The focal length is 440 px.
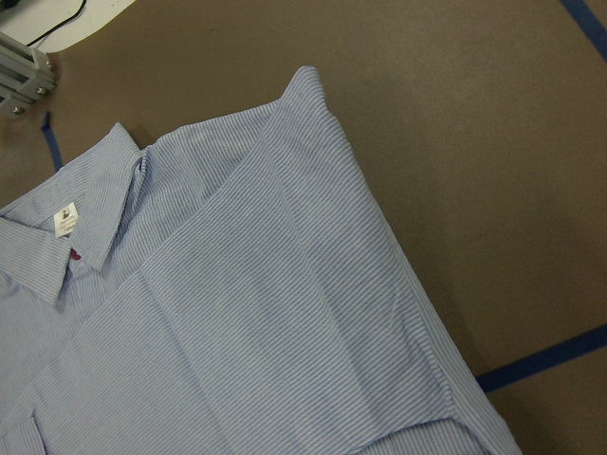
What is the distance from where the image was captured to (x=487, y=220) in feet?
0.857

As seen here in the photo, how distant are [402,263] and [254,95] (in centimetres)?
17.3

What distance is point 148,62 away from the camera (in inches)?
14.97

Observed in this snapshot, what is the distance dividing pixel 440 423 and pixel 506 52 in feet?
0.744

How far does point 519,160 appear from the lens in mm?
261

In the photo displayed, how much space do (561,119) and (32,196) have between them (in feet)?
1.407

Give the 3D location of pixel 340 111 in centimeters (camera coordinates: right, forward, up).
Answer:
(2.5, 30.7, 8.0)

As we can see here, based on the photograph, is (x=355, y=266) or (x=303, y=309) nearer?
(x=355, y=266)

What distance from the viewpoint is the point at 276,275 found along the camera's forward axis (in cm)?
29.8

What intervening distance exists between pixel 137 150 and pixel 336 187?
0.592 ft

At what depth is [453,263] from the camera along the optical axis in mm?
264

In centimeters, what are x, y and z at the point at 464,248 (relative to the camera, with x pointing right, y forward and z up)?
(9.6, 26.3, -1.4)

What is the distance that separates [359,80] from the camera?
1.002 feet

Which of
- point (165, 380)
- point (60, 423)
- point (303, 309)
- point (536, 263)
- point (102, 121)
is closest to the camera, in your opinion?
point (536, 263)

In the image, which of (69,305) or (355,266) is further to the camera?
(69,305)

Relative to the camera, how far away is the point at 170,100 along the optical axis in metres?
0.365

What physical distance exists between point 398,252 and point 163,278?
178mm

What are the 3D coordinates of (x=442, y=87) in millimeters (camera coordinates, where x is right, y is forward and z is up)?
(89, 284, 90)

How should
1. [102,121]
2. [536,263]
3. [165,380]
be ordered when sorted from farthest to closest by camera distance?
1. [102,121]
2. [165,380]
3. [536,263]

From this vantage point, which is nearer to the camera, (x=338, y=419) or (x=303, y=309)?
(x=338, y=419)

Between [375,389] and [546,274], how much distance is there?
0.117m

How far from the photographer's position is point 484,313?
0.253 metres

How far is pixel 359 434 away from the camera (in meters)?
0.252
